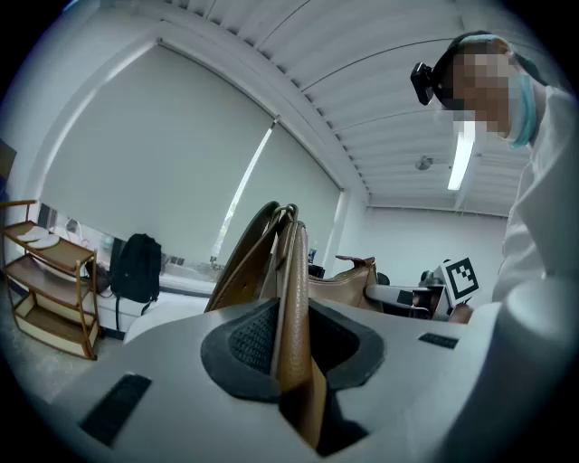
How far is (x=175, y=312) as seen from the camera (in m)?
0.701

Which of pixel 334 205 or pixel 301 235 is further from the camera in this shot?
pixel 334 205

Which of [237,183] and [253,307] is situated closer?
[253,307]

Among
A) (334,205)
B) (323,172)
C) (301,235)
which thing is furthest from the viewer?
(334,205)

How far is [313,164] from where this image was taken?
1963mm

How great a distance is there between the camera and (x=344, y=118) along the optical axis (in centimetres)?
144.5

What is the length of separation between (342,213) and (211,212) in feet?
7.124

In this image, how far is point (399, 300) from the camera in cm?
16.9

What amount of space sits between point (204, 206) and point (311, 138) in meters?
1.625

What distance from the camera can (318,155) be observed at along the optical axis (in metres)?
1.923

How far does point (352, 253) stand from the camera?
109.95 inches

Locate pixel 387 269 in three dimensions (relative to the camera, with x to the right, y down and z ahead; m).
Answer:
(2.101, 0.862, 2.521)

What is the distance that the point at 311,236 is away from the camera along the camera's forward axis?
2.084 m

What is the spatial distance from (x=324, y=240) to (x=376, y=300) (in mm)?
2187

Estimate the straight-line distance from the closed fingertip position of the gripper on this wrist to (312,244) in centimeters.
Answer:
203.9

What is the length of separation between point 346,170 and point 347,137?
61.6 centimetres

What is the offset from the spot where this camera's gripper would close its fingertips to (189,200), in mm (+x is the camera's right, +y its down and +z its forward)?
(-851, -304, 867)

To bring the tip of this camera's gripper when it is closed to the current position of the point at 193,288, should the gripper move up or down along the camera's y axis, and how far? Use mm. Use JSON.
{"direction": "down", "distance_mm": 530}

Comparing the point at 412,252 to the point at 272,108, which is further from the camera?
the point at 412,252

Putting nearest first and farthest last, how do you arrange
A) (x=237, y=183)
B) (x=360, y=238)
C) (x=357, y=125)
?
(x=237, y=183) < (x=357, y=125) < (x=360, y=238)

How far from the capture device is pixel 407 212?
2612 mm

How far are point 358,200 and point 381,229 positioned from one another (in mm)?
895

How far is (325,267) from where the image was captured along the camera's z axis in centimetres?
234.4

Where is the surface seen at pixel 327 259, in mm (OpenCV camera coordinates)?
(656, 535, 2360)

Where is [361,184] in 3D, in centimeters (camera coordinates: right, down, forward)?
(153.5, -99.9, 267.0)

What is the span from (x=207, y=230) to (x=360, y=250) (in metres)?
3.043

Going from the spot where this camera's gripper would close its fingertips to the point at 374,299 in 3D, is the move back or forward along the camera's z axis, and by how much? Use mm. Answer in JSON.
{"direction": "forward", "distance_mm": 78}
